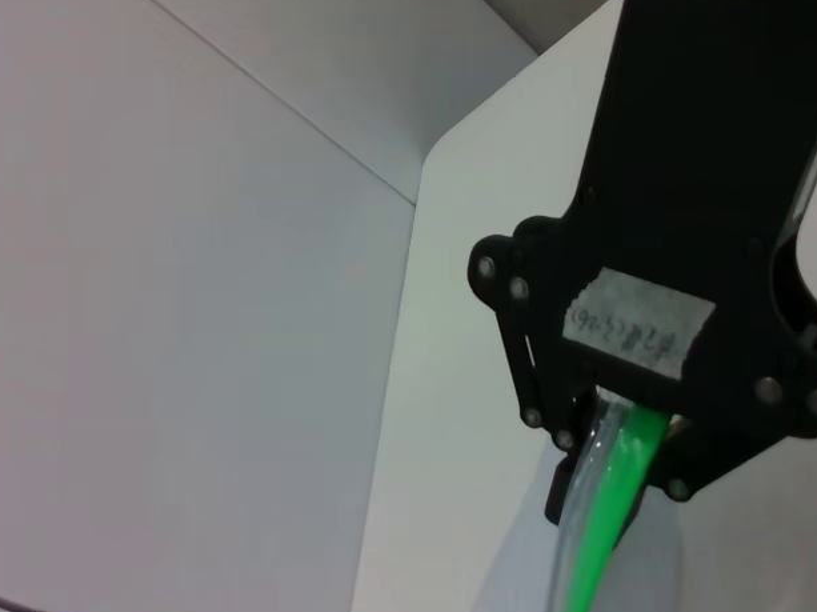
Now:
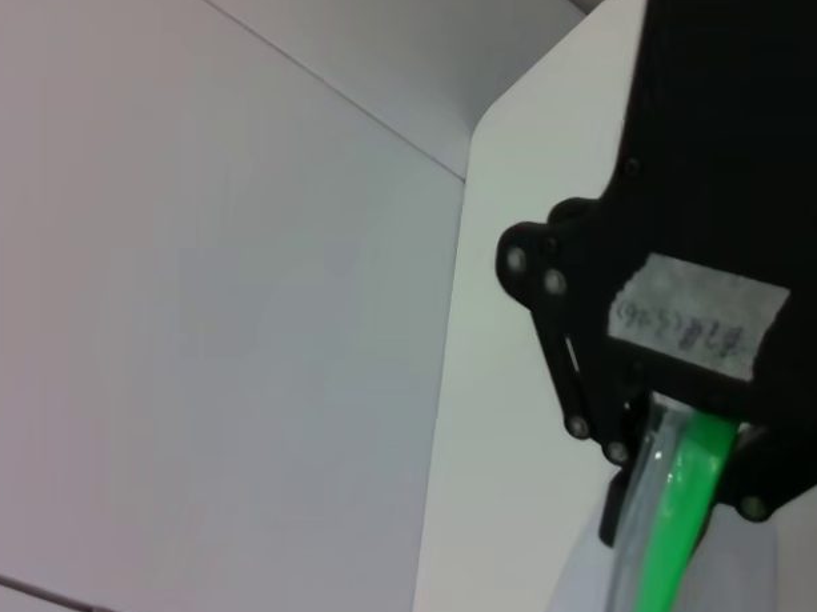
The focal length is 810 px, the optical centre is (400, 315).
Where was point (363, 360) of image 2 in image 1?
[310, 373]
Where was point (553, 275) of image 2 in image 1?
[518, 282]
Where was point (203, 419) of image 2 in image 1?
[150, 423]
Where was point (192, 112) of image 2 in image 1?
[154, 121]
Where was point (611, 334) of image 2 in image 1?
[565, 335]
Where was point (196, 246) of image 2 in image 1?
[152, 252]
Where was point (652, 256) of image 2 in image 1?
[603, 270]
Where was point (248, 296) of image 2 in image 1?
[201, 304]
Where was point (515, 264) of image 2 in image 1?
[485, 271]
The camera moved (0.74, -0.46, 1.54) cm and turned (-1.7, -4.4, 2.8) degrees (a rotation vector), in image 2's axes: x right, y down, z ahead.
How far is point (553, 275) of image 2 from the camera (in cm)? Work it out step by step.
In image 1: (518, 282)
Lens distortion: small
Without the rotation = (518, 282) rotated by (1.7, 4.4, -2.8) degrees = (580, 250)
Parallax in x = 580 - 553 = 27 px
Pixels from centre = 580 - 400 = 180 px
Depth = (focal length × move right - pixels from centre × move ahead) / parallax = (810 × 0.74 - 180 × 1.54) / 27 = (599.4 - 277.2) / 27 = 322.2 / 27 = 11.9 cm
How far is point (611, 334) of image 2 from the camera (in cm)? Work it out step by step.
In image 1: (565, 335)
Lens distortion: small
Without the rotation = (565, 335) rotated by (1.7, 4.4, -2.8) degrees = (631, 301)
Parallax in y = 301 - 334 = -33 px
Pixels from centre = 301 - 315 = -14 px
Depth = (focal length × move down - pixels from centre × move ahead) / parallax = (810 × (-0.46) - (-14) × 1.54) / (-33) = (-372.6 - (-21.56)) / (-33) = -351.04 / (-33) = 10.6 cm
